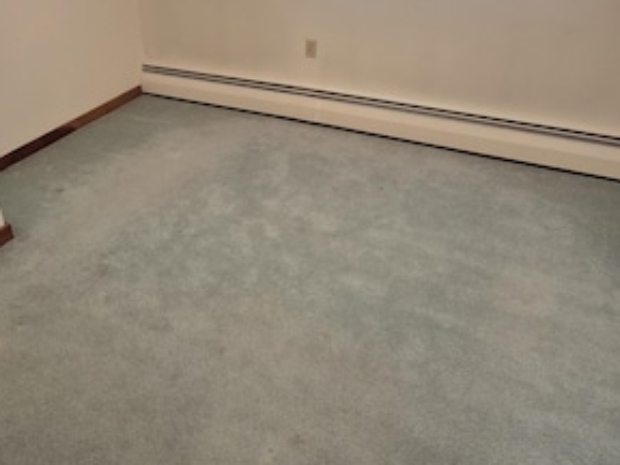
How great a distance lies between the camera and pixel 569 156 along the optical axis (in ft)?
9.45

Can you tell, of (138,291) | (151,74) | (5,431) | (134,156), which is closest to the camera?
(5,431)

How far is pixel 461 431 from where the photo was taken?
1707 mm

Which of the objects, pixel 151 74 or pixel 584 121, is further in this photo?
pixel 151 74

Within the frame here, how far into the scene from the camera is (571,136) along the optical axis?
9.54 feet

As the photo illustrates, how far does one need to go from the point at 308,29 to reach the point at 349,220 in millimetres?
1293

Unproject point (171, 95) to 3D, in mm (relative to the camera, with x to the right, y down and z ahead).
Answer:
(-966, -947, 3661)

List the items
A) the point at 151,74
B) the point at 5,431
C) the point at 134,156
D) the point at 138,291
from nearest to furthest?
the point at 5,431 → the point at 138,291 → the point at 134,156 → the point at 151,74

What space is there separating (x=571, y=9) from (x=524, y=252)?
115cm

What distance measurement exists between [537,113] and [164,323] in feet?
6.85

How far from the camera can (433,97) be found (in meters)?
3.09

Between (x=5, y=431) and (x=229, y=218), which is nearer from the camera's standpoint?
(x=5, y=431)

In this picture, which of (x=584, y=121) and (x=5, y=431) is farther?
(x=584, y=121)

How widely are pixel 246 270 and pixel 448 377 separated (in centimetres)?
77

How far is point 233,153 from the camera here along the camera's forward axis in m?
2.98

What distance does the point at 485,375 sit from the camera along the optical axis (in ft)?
6.16

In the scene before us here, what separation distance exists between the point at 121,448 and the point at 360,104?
228 cm

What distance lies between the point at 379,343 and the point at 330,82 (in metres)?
1.80

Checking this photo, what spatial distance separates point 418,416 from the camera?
1734 millimetres

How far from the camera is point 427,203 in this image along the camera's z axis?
264 cm

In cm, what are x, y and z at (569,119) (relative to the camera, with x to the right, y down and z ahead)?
(120, -57, 289)

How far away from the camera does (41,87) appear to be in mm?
2918

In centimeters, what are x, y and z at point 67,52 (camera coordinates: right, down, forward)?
(-144, -107, 302)
